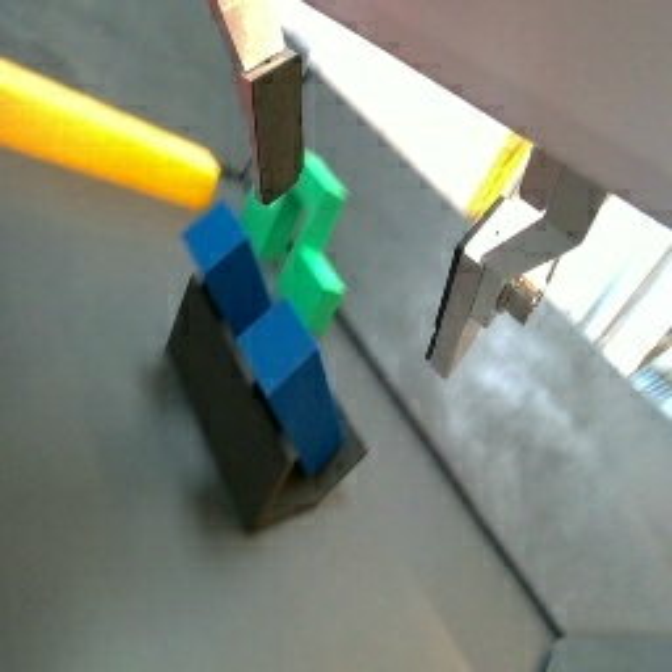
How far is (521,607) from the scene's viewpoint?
0.332m

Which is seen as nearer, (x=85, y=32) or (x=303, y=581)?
(x=303, y=581)

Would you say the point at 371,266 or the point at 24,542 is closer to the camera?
the point at 24,542

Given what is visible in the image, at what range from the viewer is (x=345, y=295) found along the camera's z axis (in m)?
0.494

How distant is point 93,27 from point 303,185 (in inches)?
10.00

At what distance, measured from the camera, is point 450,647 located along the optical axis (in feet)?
0.853

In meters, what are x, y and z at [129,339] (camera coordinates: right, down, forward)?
(-0.130, 0.000, 0.268)

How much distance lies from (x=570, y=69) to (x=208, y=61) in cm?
56.9

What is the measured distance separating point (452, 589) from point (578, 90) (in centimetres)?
29.3

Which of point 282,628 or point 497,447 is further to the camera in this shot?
point 497,447

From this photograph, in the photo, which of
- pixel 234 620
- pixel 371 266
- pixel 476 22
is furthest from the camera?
pixel 371 266

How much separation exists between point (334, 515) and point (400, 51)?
9.34 inches

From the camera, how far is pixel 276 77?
0.448 ft

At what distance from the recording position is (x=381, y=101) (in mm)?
643

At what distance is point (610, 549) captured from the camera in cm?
35.3

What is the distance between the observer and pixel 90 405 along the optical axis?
221mm

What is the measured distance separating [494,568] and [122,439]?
301 mm

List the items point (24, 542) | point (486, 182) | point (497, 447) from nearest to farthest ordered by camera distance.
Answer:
point (24, 542) < point (497, 447) < point (486, 182)

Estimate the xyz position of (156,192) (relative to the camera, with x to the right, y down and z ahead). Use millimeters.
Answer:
(-174, -111, 415)

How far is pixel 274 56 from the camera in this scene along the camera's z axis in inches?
5.41

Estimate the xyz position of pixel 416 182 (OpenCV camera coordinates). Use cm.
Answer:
(11.8, -15.8, 55.0)

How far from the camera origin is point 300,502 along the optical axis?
0.830 ft

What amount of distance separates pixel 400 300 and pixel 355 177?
0.552 feet
